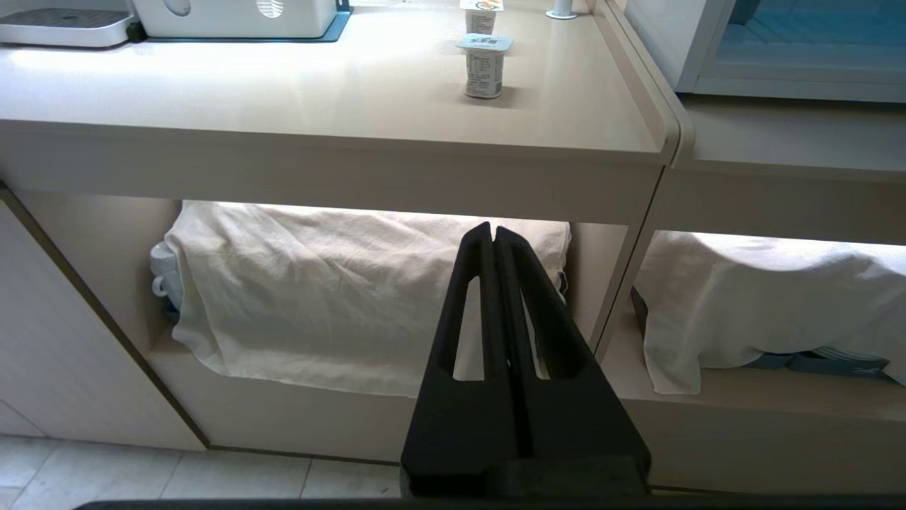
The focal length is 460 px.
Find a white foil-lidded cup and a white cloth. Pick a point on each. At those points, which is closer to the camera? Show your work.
White foil-lidded cup: at (485, 47), depth ≈ 53.0 cm
White cloth: at (316, 282), depth ≈ 82.7 cm
Comparison: 53.0 < 82.7
Closer to the camera: white foil-lidded cup
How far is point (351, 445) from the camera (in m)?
1.056
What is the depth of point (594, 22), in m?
0.803
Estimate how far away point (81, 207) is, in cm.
69.9
